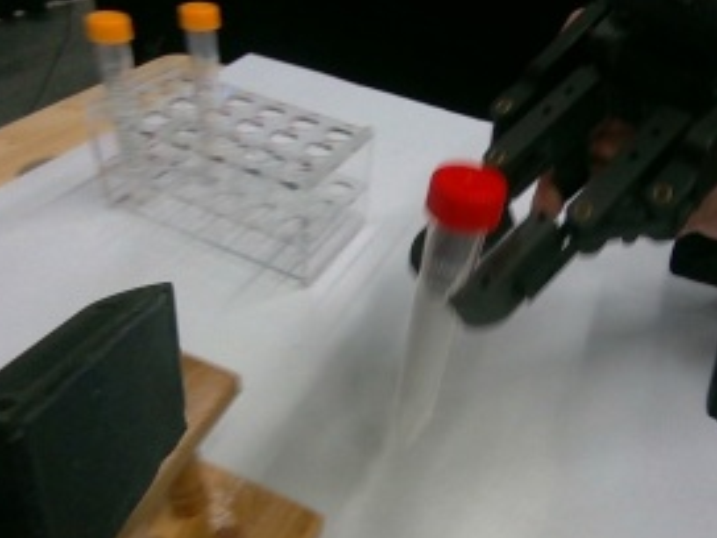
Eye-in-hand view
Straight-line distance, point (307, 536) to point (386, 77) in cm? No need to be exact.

92 centimetres

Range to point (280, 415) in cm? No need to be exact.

28 centimetres

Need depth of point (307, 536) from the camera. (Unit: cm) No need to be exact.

22 centimetres

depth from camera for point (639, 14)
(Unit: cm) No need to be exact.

19 centimetres

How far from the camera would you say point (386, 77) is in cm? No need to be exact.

102 centimetres

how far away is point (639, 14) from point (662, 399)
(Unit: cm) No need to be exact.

21 centimetres

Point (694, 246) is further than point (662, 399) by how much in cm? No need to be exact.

5 centimetres

